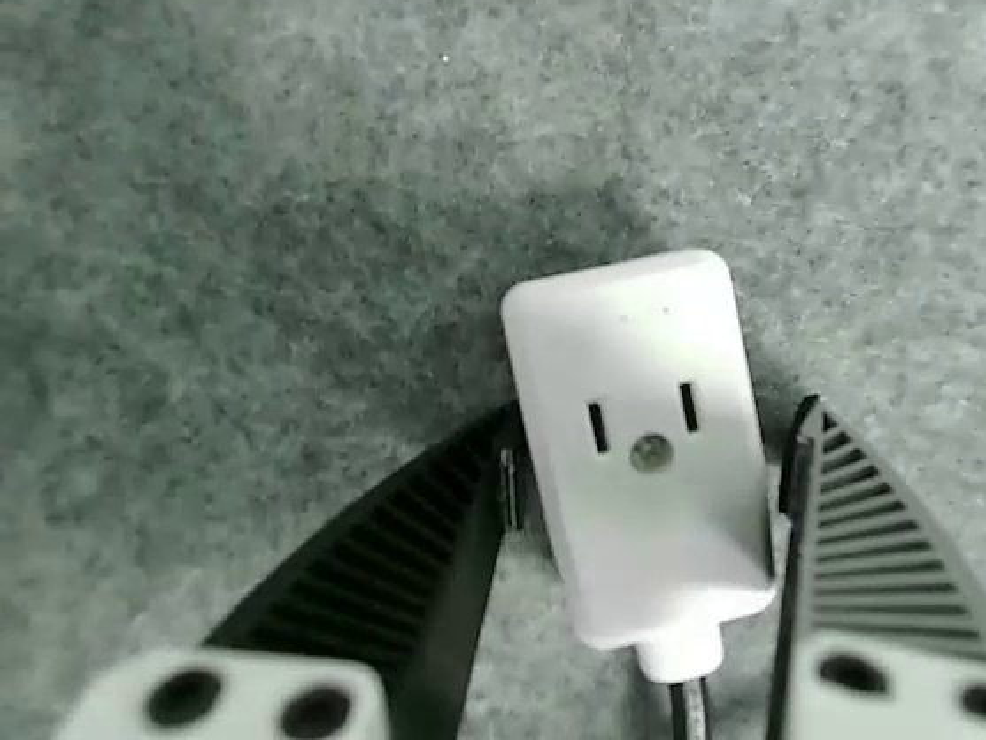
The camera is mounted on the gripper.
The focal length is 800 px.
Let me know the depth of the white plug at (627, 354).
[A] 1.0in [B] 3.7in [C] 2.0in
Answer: B
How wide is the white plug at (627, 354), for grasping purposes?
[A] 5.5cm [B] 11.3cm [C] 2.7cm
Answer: C
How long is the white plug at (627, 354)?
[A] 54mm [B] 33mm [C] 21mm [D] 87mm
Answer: A
